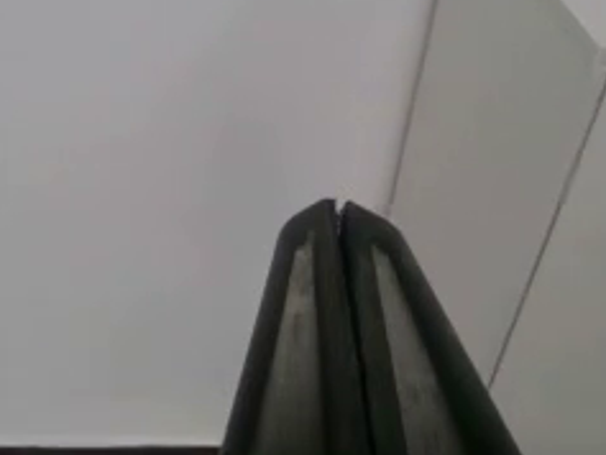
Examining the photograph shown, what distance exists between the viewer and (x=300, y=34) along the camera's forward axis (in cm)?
60.4

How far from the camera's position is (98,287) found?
73.0 centimetres

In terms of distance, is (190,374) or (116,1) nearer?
(116,1)

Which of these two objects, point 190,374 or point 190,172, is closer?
point 190,172

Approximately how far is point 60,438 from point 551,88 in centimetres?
64.4

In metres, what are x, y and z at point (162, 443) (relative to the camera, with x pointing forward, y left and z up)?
(0.869, 0.149, -0.227)

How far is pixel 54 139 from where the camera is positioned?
635 mm

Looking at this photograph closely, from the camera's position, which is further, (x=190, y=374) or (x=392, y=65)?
(x=190, y=374)

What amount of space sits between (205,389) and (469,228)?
0.406m

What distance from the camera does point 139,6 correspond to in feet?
1.901

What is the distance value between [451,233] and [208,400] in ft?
1.272

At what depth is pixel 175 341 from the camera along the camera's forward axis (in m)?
0.780

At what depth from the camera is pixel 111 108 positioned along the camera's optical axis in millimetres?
625

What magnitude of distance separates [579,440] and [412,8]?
31.0 cm

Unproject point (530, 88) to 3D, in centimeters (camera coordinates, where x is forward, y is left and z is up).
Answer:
(42.9, -11.3, 7.0)

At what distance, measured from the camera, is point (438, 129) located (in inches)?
22.68

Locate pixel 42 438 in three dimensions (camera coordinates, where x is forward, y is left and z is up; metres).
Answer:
(0.847, 0.270, -0.217)

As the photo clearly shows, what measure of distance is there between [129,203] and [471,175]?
295 mm

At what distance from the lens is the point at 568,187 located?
387 mm

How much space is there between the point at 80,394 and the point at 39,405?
1.75 inches

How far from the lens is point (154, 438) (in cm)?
86.6
